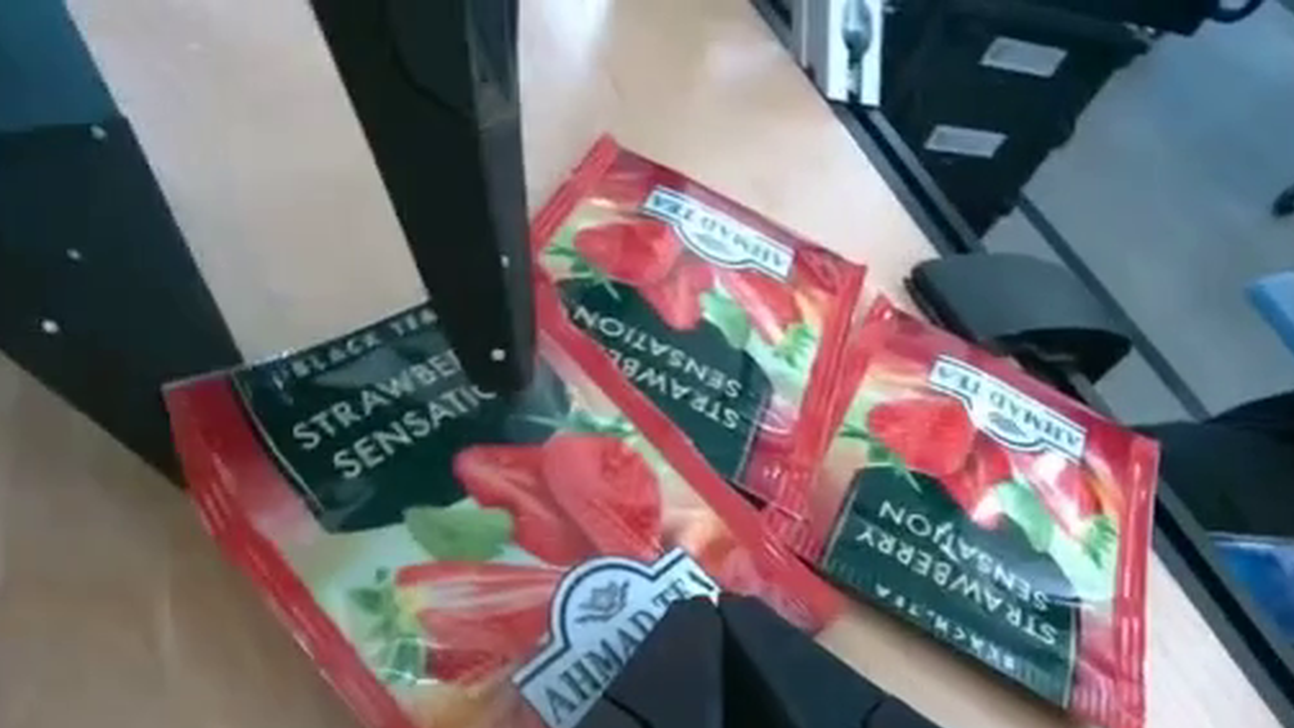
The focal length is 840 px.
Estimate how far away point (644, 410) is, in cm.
11.8
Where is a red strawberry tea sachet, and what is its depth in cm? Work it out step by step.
Position in the image: (973, 515)
Endpoints: (807, 408), (1144, 595)
Apparent span = √((1144 − 807)² + (595 − 408)²) = 385 px
Physical span ≈ 6.0 cm
Distance = focal length × physical span / apparent span = 840 × 6.0 / 385 = 13.1 cm
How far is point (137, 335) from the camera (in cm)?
9.5
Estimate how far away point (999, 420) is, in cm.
14.0
